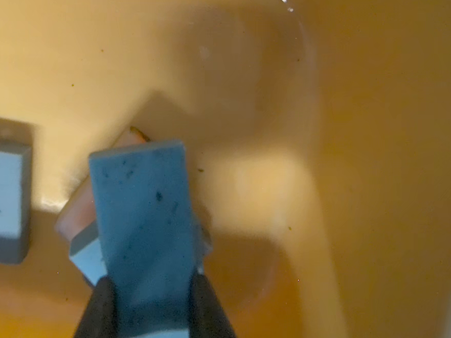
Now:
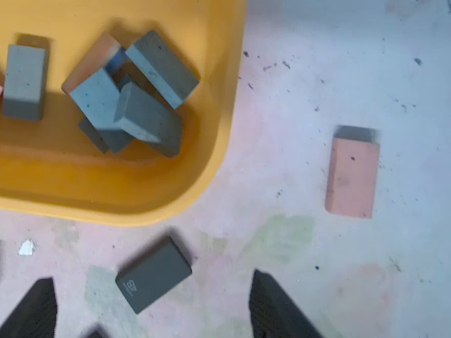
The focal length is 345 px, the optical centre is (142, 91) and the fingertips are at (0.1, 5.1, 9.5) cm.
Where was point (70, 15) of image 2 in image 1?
[64, 84]
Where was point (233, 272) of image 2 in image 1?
out of view
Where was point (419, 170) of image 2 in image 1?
out of view
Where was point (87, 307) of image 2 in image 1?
out of view
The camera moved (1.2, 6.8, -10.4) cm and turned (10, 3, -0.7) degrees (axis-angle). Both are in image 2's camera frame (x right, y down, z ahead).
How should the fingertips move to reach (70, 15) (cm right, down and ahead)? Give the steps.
In image 1: (64, 84)
Lens distortion: small
Corrected for the turn = (64, 84) rotated by (-10, -3, 0.7) degrees = (43, 144)
Disparity in y = 144 - 15 = 129 px
Pixels from centre = 144 - 91 = 53 px
Depth = (focal length * move down - pixels from centre * move ahead) / disparity = (345 * 6.8 - 53 * (-10.4)) / 129 = (2346 - (-551.2)) / 129 = 2897.2 / 129 = 22.5 cm
Right of the camera: about -4.7 cm
Down from the camera: about -4.6 cm
Offset = (right, down, depth) - fingertips = (-4.7, -4.6, 22.5) - (0.1, 5.1, 9.5) = (-4.8, -9.7, 13.0) cm
Between the fingers? no
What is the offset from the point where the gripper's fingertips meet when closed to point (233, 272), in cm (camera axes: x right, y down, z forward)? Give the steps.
In image 1: out of view, so can't triangulate
Estimated depth: about 22.7 cm
Right of the camera: about 6.0 cm
Down from the camera: about 11.1 cm
Offset = (right, down, depth) - fingertips = (6.0, 11.1, 22.7) - (0.1, 5.1, 9.5) = (5.9, 6.0, 13.2) cm
Between the fingers? no
